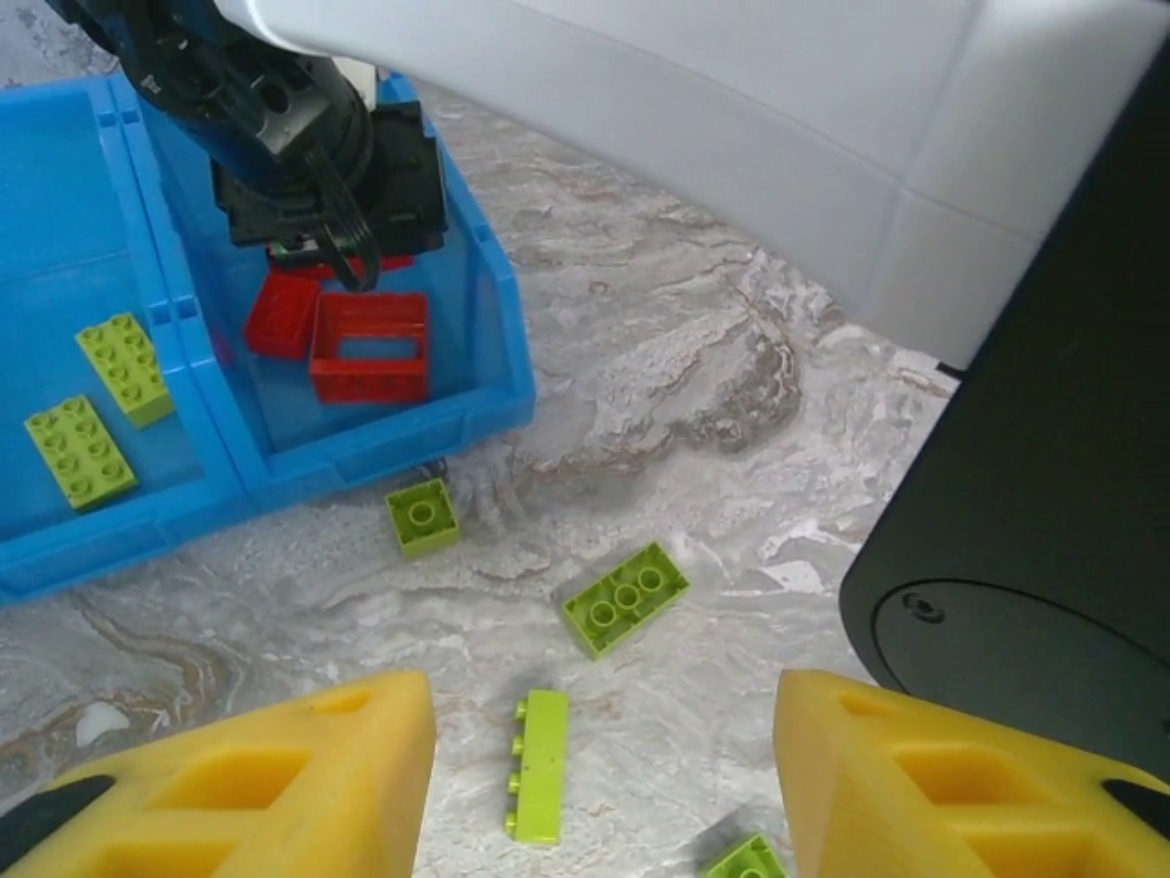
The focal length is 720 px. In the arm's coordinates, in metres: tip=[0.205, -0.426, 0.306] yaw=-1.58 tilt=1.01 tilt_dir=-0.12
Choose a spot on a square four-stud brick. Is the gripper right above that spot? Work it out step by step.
Square four-stud brick: pixel (423, 514)
Where the gripper would land: (500, 832)
Offset right in the picture ≈ -0.054 m
Offset up in the picture ≈ 0.151 m
Picture right, in the arm's axes = (cos(yaw), sin(yaw)) = (cos(-1.58), sin(-1.58)) = (-0.009, -1.000)
Picture up, in the arm's axes = (-sin(yaw), cos(yaw)) = (1.000, -0.009)
Move = offset right · picture right + offset up · picture up = -0.054 · (-0.009, -1.000) + 0.151 · (1.000, -0.009) = (0.151, 0.053) m
Goal = tip + move = (0.205, -0.426) + (0.151, 0.053) = (0.356, -0.373) m
Distance to move = √(0.151² + 0.053²) = 0.160 m
Lined up (within 0.02 m)? 0.160 ≥ 0.02, so no
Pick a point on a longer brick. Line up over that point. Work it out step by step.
Longer brick: pixel (626, 597)
Where the gripper would land: (500, 832)
Offset right in the picture ≈ 0.057 m
Offset up in the picture ≈ 0.113 m
Picture right, in the arm's axes = (cos(yaw), sin(yaw)) = (cos(-1.58), sin(-1.58)) = (-0.009, -1.000)
Picture up, in the arm's axes = (-sin(yaw), cos(yaw)) = (1.000, -0.009)
Move = offset right · picture right + offset up · picture up = 0.057 · (-0.009, -1.000) + 0.113 · (1.000, -0.009) = (0.112, -0.058) m
Goal = tip + move = (0.205, -0.426) + (0.112, -0.058) = (0.317, -0.484) m
Distance to move = √(0.112² + (-0.058)²) = 0.126 m
Already lined up (within 0.02 m)? 0.126 ≥ 0.02, so no
